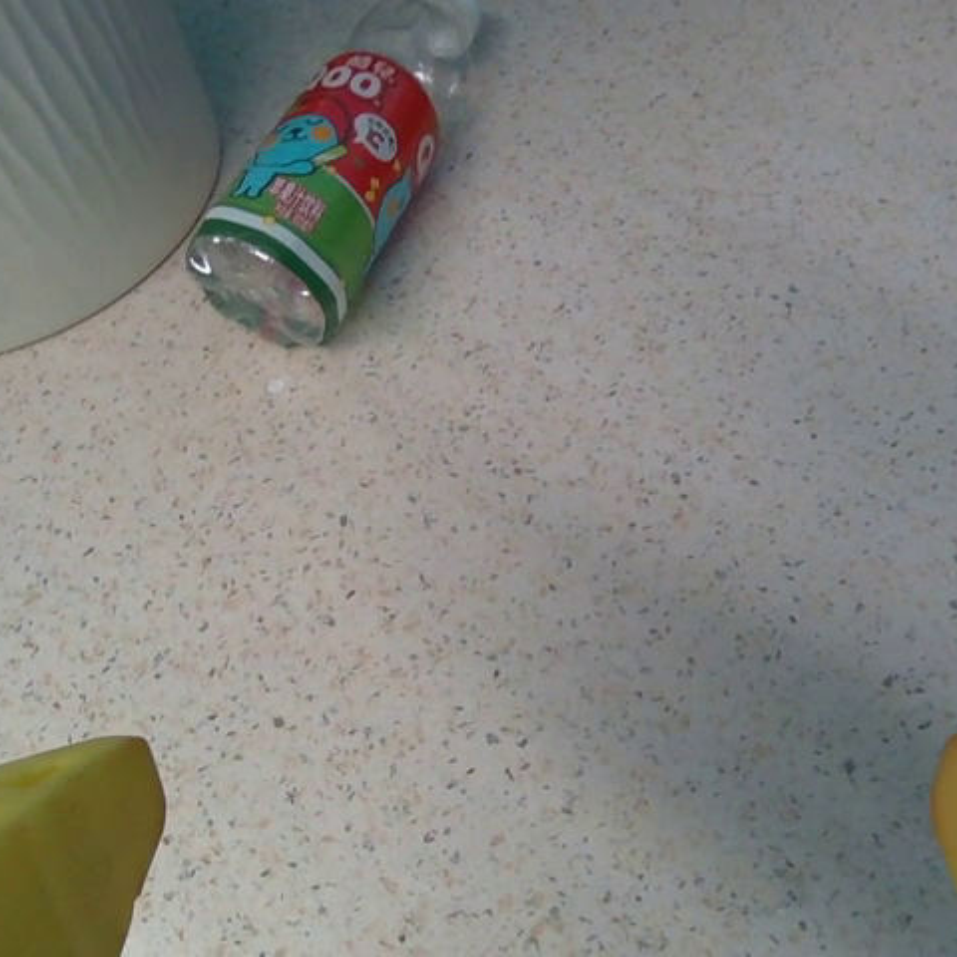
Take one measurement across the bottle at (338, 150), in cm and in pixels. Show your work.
Real span ≈ 6.0 cm
Edge pixels: (282, 118), (416, 194)
Span in the image = √((416 - 282)² + (194 - 118)²) = 154 px
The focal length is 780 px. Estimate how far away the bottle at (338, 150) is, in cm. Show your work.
Depth = focal length · real span / span in the image = 780 · 6.0 / 154 = 30.4 cm
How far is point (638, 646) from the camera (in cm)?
25.9
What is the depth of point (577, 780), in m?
0.240
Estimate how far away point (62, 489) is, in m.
0.302
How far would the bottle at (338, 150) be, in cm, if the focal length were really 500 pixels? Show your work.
Depth = focal length · real span / span in the image = 500 · 6.0 / 154 = 19.5 cm
